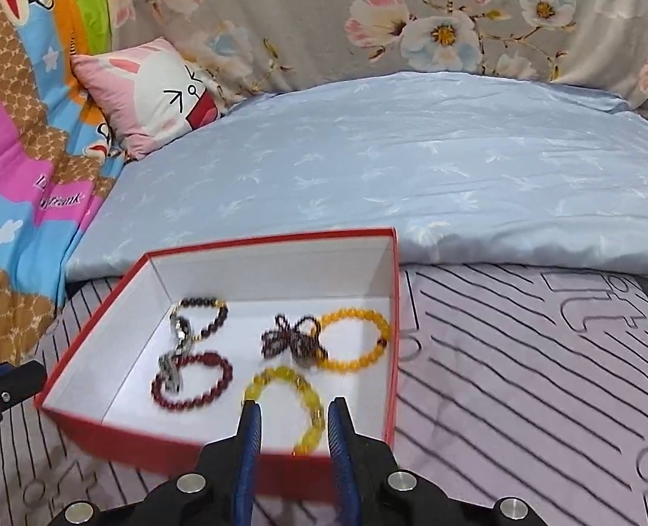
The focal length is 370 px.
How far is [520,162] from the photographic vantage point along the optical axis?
0.445 metres

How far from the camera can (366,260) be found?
0.968 ft

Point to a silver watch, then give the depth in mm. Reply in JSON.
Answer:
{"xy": [173, 358], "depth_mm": 278}

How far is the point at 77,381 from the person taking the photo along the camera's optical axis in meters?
0.223

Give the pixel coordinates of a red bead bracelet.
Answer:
(194, 379)

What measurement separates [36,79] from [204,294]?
2.233ft

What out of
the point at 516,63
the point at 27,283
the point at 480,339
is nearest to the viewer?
the point at 480,339

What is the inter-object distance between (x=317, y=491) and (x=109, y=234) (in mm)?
450

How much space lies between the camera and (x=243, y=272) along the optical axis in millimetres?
321

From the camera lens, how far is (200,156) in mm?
663

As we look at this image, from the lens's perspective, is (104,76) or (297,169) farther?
(104,76)

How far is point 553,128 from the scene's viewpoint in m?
0.586

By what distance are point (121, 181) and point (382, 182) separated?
544 mm

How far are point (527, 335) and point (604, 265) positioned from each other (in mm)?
136

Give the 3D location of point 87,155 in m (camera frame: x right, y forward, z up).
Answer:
(-0.488, 0.648, 0.249)

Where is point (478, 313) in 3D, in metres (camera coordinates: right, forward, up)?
(0.123, 0.274, -0.036)

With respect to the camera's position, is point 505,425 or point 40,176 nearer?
point 505,425

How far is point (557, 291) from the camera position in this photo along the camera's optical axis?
0.279 meters

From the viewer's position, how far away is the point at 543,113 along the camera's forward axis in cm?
66.3
